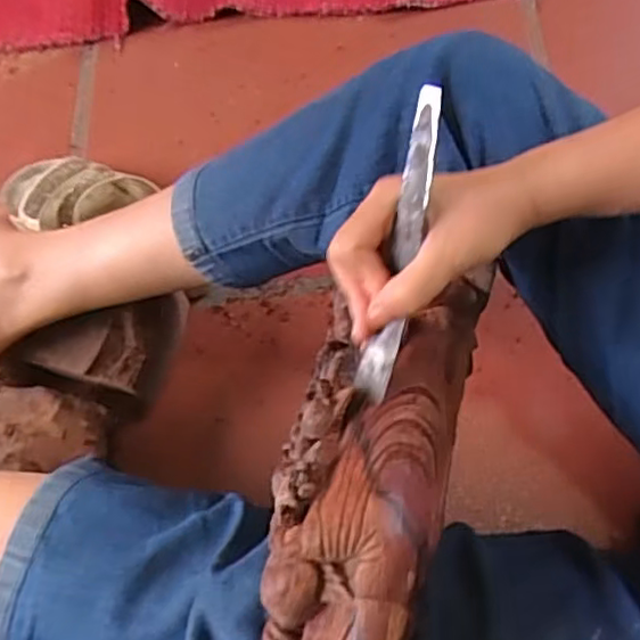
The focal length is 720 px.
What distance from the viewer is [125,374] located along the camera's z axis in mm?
588

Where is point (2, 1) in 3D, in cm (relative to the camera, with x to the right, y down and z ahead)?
(-36.0, -36.4, 83.0)

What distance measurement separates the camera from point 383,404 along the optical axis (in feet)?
1.33

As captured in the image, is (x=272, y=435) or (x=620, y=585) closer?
(x=620, y=585)

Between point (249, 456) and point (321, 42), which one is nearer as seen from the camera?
point (249, 456)

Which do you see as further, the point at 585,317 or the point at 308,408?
the point at 585,317

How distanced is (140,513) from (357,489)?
0.582 ft

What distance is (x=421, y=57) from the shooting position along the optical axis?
457mm

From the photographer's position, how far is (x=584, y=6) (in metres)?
0.78

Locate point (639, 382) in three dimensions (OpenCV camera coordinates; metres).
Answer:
(0.206, 0.040, 0.449)

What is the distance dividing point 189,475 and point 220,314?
0.14 metres

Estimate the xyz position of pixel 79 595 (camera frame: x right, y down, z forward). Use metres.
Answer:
(-0.139, 0.159, 0.461)

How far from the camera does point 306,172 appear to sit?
18.76 inches

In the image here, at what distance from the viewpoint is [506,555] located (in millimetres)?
446

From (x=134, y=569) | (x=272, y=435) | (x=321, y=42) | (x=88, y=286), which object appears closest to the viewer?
(x=134, y=569)

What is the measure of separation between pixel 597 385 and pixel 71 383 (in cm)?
40.7

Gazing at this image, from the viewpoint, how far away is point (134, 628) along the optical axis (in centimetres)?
45.2

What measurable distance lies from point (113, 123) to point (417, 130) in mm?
513

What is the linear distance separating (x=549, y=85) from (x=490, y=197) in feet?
0.43

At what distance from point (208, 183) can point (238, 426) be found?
24.3 centimetres

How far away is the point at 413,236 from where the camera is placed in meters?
0.37

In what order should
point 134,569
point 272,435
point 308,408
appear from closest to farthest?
point 308,408
point 134,569
point 272,435

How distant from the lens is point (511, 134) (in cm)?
44.1
